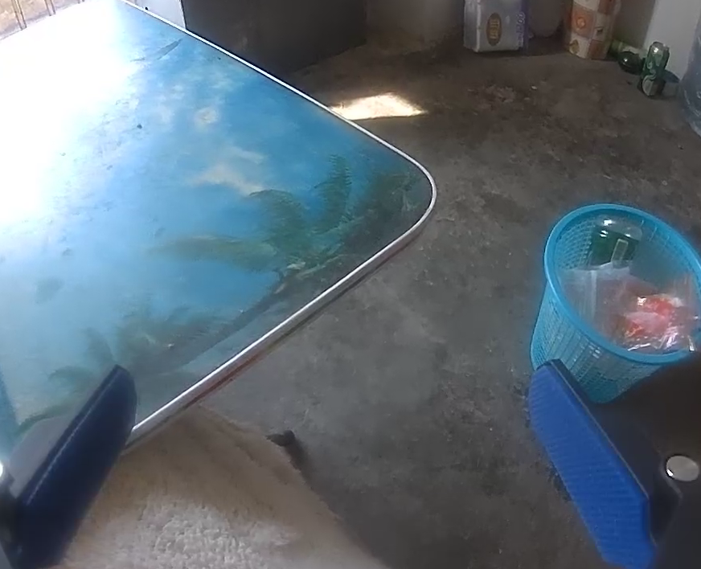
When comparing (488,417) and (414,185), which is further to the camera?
(488,417)

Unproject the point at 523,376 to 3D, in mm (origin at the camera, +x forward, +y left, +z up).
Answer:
(728, -267, -146)

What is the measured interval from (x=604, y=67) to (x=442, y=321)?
1.107 metres

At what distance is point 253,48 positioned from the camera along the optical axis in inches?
44.45

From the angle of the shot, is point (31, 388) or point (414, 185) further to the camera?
point (414, 185)

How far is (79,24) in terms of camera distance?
1.530 feet

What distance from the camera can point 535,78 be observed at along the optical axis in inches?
49.18

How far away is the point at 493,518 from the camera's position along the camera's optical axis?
1.977 feet

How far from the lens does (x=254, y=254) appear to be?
248mm

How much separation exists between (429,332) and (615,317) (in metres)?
0.308

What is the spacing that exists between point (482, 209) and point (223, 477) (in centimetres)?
83.3

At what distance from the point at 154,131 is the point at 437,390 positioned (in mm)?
555

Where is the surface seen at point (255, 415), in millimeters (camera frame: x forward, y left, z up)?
(704, 138, -195)

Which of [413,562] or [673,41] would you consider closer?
[413,562]

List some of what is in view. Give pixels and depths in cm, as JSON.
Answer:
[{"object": "beach-print table", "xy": [74, 202], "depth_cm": 27.3}]

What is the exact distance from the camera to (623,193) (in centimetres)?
96.7

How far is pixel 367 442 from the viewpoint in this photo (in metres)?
0.678

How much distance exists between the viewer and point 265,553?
7.10 inches
